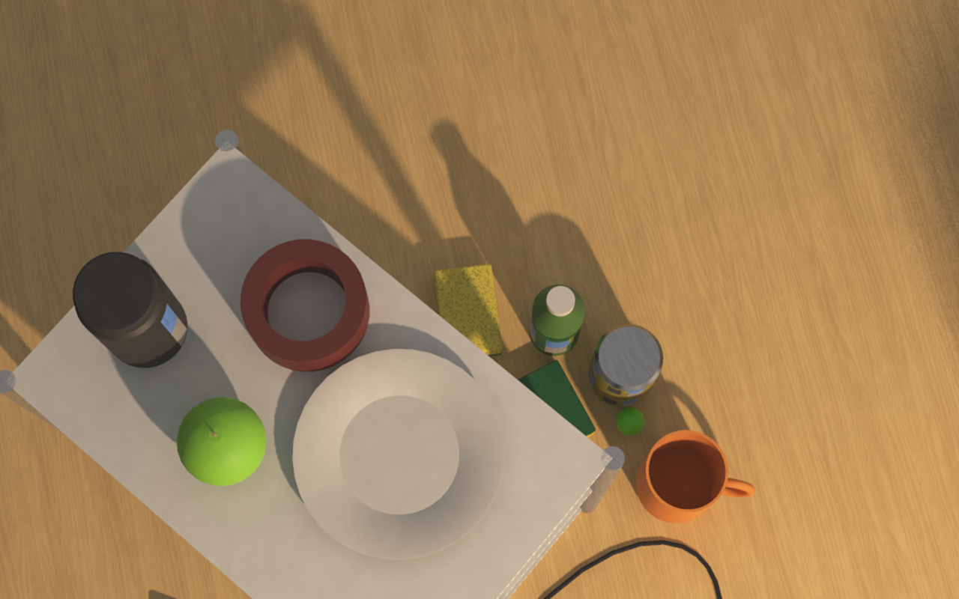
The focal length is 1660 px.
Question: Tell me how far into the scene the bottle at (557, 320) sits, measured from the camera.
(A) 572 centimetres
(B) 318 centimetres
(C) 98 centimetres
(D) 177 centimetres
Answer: D

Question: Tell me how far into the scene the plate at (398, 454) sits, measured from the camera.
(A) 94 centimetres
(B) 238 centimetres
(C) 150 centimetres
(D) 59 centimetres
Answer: C

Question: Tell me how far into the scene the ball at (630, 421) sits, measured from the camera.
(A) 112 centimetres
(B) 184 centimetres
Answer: B

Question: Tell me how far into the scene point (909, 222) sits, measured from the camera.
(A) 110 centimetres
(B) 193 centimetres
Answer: B

